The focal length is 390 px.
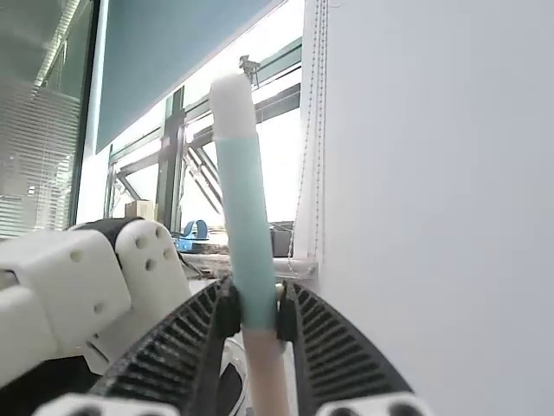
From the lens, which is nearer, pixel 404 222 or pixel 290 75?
pixel 404 222

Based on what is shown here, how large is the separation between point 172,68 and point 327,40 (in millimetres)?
799

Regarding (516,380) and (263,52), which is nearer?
(516,380)

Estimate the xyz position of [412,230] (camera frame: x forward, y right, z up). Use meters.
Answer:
(0.544, 0.176, -0.030)

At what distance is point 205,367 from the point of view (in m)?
0.089

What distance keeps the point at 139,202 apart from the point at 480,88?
4.384ft

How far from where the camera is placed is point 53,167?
2378 millimetres

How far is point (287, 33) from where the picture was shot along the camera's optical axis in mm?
1177

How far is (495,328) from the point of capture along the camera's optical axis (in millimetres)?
435

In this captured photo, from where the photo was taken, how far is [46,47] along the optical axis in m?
2.351

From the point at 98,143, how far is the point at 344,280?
75.49 inches

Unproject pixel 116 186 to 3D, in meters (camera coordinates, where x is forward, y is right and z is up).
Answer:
(2.432, -1.051, 0.134)

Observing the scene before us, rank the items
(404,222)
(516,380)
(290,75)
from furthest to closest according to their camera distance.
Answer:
1. (290,75)
2. (404,222)
3. (516,380)

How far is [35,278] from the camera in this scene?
12.9 centimetres

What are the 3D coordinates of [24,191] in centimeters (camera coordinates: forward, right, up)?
(231.4, -154.3, 9.7)

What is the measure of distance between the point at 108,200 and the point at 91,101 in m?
0.606

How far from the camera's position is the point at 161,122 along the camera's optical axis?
1.917 m

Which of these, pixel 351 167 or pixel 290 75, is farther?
pixel 290 75

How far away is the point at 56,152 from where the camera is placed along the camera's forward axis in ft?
7.837

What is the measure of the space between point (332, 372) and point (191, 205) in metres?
1.642

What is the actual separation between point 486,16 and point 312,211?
0.390m

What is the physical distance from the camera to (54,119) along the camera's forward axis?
7.847 ft

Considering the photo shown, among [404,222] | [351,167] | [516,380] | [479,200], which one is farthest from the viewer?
[351,167]
